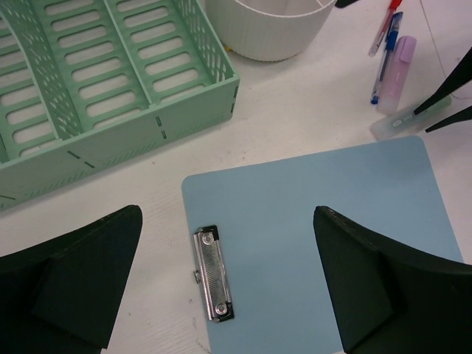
**Starting at the middle of the photo, does the path to the red pen at 374,48 head towards or away from the right border?**
towards

**If I stand where the camera is, which way do I move my hand to go from the white divided cup at 262,29 to the red pen at 374,48, left or right?**
right

